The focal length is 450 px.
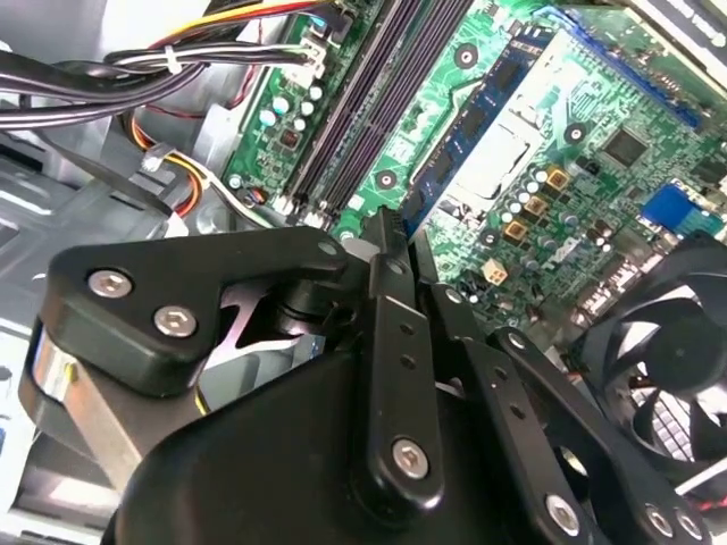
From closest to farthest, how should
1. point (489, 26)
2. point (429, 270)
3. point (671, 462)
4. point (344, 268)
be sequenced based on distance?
point (344, 268), point (429, 270), point (671, 462), point (489, 26)

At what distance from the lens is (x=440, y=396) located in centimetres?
9.3

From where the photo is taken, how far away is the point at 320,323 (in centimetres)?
11.4

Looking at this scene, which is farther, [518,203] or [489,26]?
[518,203]

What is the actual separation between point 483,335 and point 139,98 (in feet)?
0.522

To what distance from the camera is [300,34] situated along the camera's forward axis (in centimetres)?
20.9

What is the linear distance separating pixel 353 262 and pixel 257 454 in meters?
0.072

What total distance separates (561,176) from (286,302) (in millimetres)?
197

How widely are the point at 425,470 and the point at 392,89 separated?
0.200 m

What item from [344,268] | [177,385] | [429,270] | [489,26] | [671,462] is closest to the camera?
[177,385]

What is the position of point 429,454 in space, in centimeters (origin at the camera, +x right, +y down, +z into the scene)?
(1.0, 2.8, 6.8)

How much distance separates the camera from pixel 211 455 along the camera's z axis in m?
0.060

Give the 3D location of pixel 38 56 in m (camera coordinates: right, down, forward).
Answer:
(-0.169, -0.111, 0.232)

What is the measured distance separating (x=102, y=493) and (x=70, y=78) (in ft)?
0.541

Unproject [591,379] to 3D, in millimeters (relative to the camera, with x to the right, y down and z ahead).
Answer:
(122, 59, 239)

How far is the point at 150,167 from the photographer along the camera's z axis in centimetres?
21.5

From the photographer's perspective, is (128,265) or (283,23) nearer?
(128,265)

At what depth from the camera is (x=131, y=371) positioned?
7.0 cm

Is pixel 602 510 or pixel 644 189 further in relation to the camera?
pixel 644 189

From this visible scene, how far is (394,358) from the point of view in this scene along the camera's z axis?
85mm

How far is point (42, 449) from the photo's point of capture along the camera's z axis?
188mm

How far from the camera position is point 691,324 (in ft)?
0.661

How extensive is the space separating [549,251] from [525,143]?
0.243 ft
